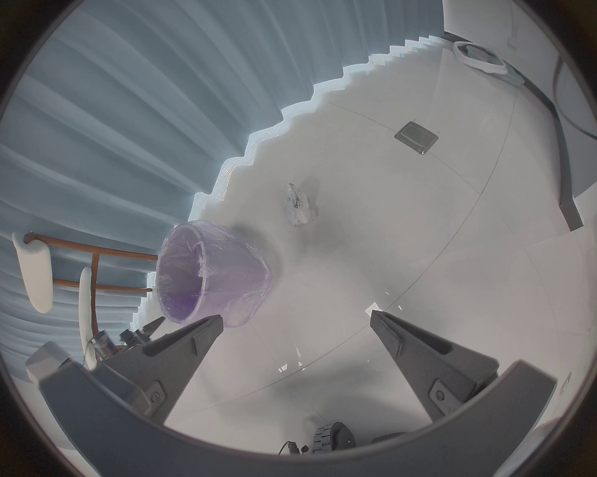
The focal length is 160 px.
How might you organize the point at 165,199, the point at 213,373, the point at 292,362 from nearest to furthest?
the point at 292,362 < the point at 213,373 < the point at 165,199

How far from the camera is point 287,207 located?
468 millimetres

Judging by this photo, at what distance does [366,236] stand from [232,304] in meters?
0.37

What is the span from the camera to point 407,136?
1.380 feet

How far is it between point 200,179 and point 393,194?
709mm

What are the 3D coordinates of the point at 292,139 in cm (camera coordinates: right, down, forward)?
(-2.4, -40.5, 59.7)

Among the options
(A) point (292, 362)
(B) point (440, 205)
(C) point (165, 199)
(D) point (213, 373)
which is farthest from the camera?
(C) point (165, 199)

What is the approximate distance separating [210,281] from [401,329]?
29.7cm

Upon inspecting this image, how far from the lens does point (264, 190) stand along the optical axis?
22.87 inches

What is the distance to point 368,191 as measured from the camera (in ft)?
1.43

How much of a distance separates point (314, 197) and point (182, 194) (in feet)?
1.99

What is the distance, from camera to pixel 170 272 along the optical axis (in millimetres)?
361

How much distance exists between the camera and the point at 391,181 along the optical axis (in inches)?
16.37

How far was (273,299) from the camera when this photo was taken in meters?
0.47

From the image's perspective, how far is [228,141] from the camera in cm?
54.9

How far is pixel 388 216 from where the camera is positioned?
400mm

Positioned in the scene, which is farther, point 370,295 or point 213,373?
point 213,373

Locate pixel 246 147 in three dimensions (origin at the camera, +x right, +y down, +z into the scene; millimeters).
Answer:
(-232, -411, 649)

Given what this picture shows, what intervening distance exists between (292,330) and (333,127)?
2.344 feet

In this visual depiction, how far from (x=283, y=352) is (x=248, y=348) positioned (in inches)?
5.13

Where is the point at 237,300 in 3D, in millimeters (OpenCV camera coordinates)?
(-131, 134, 322)

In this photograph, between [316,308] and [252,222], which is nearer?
[316,308]

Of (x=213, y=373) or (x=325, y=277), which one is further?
(x=213, y=373)
